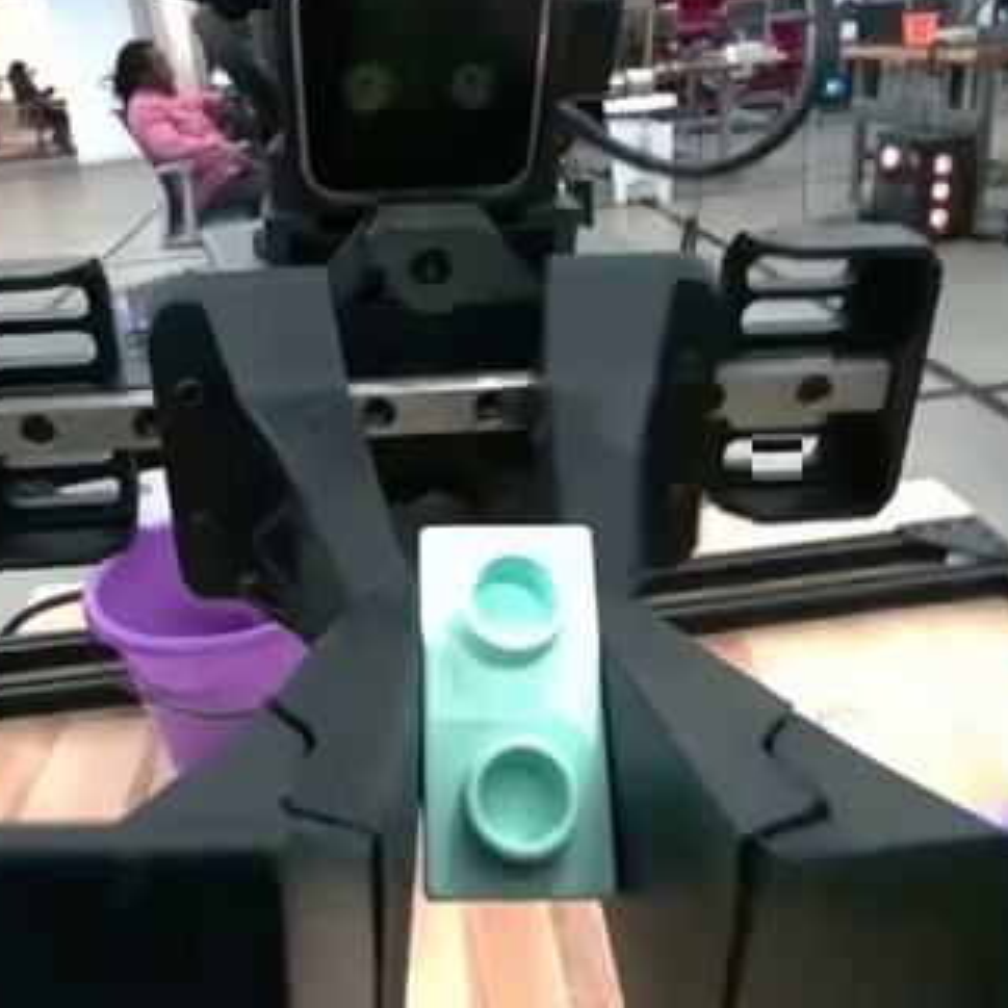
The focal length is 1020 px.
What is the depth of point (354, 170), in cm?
18.8
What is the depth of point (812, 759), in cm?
6.7
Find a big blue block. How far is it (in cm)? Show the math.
Position in the image: (516, 763)
Edges: (511, 530), (520, 898)
Span in the image = sqrt((520 - 511)**2 + (898 - 530)**2) = 368 px
Actual span ~ 3.1 cm
Distance from the camera = focal length * actual span / span in the image = 1020 * 3.1 / 368 = 8.6 cm
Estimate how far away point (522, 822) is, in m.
0.085
